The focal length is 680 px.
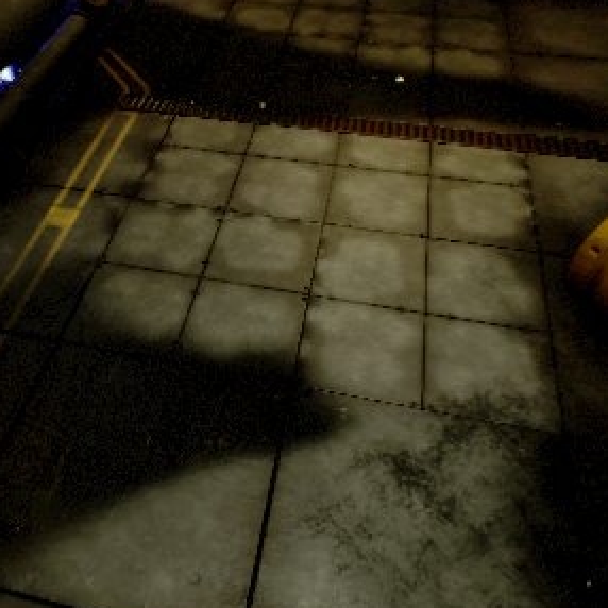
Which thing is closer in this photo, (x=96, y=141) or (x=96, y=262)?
(x=96, y=262)

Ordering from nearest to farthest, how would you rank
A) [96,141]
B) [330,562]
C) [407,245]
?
[330,562]
[407,245]
[96,141]

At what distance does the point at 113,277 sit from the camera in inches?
181

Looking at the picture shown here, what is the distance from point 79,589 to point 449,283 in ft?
9.81

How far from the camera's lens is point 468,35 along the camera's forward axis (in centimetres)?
735

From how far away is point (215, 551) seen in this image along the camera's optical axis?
11.2ft

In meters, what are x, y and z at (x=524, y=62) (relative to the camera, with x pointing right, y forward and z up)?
(2.10, 6.98, 2.39)

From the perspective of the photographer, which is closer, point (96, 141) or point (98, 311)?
point (98, 311)

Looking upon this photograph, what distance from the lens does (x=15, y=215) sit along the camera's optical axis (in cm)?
496

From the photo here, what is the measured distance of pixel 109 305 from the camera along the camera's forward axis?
14.5ft

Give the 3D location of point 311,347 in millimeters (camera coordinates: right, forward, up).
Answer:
(18, 4333, -260)

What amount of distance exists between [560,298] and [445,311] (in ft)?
2.53

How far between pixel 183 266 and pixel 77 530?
1965 millimetres

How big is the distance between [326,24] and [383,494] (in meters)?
5.49

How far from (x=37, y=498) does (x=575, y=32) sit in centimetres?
695

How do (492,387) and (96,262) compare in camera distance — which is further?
(96,262)

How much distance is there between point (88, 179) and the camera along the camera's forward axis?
5324 mm

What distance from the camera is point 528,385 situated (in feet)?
14.0

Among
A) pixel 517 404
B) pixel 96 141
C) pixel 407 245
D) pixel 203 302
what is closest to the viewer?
pixel 517 404

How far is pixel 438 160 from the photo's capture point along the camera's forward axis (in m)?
5.78

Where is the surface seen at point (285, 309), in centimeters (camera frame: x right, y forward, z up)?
(-15, 453, -2)

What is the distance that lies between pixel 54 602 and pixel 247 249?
8.58 ft

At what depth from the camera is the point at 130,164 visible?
18.0ft
